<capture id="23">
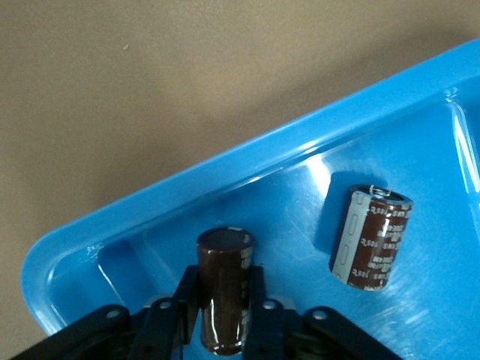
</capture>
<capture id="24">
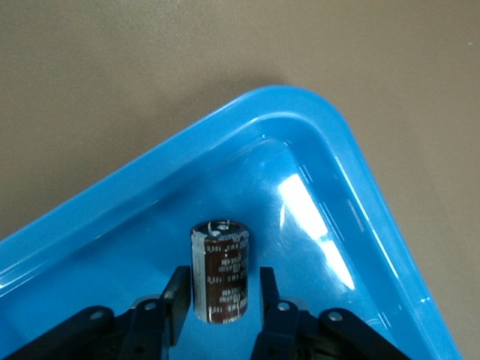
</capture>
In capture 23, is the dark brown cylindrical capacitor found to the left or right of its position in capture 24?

right

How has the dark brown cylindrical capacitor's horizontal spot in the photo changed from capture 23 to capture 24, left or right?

left

